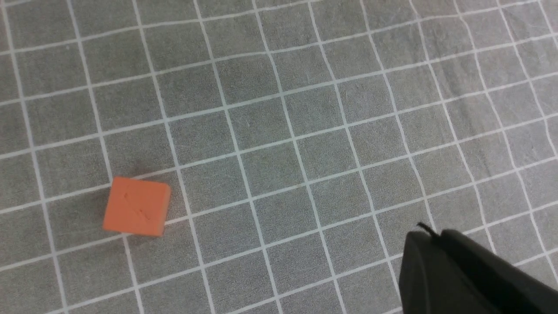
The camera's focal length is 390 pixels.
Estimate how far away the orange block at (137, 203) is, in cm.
26.2
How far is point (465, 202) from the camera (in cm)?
35.6
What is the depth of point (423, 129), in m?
0.363
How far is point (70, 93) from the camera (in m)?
0.302
